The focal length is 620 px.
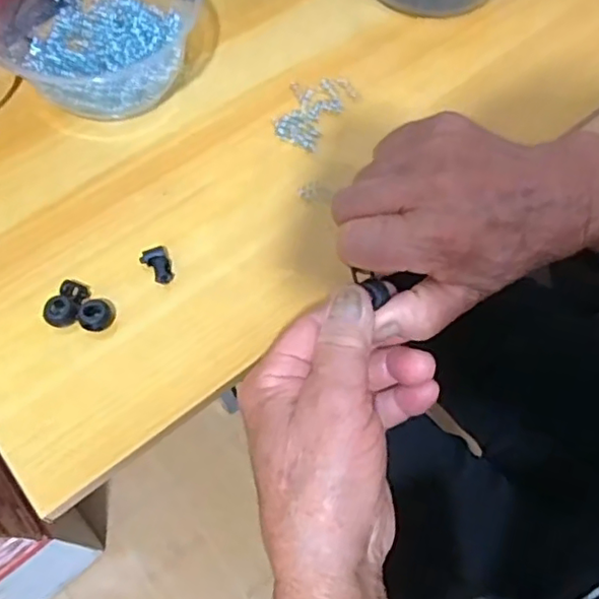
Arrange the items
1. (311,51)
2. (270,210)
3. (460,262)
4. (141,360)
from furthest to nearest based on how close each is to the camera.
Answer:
1. (311,51)
2. (270,210)
3. (141,360)
4. (460,262)

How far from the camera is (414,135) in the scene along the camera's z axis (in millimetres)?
281

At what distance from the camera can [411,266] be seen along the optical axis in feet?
0.868

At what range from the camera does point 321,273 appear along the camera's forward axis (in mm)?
368

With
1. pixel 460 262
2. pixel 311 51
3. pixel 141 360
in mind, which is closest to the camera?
pixel 460 262

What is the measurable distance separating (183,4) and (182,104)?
9.6 cm

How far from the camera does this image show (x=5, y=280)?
14.03 inches

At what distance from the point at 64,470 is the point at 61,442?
0.58 inches

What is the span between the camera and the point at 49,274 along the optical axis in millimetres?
358

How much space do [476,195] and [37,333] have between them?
0.243 m

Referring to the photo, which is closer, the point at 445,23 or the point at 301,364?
the point at 301,364

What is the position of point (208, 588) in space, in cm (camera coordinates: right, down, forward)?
(-11.0, 34.9, 74.6)

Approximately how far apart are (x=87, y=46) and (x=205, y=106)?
88mm

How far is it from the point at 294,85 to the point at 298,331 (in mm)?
216

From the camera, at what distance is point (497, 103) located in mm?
435

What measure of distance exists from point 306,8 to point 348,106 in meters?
0.100

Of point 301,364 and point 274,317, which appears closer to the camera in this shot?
point 301,364

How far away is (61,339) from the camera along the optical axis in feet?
1.121

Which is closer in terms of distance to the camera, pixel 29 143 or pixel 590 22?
pixel 29 143

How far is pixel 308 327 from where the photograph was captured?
27.9 cm

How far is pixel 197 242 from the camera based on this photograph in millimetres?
371

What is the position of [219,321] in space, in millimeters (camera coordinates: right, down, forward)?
(-46, 12, 353)

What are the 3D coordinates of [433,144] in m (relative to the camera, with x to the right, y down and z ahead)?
(0.058, -0.068, 0.269)
